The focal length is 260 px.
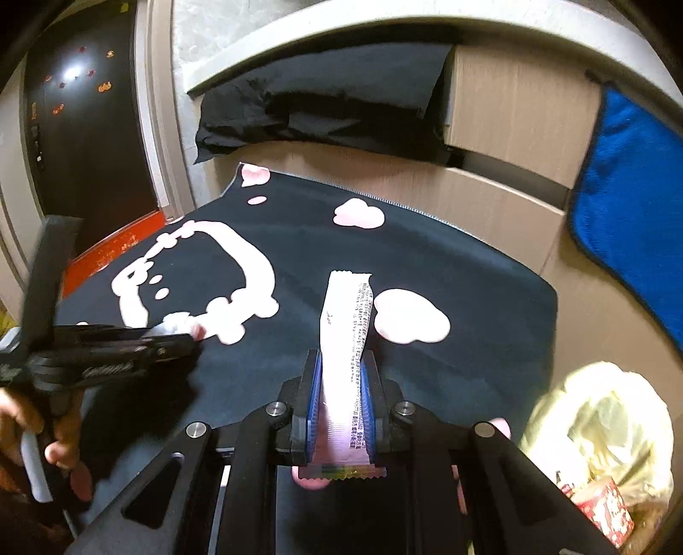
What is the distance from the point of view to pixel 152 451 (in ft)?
0.43

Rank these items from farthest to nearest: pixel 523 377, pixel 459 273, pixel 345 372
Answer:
1. pixel 459 273
2. pixel 523 377
3. pixel 345 372

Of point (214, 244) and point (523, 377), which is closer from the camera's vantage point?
point (523, 377)

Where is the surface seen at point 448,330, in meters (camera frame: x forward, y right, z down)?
(0.210, 0.092, 0.035)

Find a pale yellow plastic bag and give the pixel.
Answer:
[598, 435]

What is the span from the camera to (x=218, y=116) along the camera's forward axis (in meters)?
0.47

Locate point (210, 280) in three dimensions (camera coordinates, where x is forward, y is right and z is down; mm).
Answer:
(280, -152, -11)

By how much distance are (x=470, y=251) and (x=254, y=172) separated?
0.47 meters

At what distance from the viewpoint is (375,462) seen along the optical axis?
6.6 centimetres

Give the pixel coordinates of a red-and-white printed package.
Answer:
(604, 510)

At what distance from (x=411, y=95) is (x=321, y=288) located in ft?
0.73

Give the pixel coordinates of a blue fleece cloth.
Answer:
(632, 205)

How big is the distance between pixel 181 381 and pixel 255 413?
0.16m

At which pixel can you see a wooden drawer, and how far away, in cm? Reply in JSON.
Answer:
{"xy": [478, 200], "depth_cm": 26.2}

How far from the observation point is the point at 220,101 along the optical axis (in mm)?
444

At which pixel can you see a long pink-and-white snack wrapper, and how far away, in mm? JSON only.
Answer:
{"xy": [348, 341], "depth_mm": 118}

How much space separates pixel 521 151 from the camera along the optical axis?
195mm

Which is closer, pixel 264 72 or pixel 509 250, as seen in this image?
pixel 509 250

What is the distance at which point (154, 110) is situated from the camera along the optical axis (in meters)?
0.52

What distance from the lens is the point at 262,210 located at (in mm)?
411

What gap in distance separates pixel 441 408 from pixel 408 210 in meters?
0.26

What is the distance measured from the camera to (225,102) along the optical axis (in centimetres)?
43.1
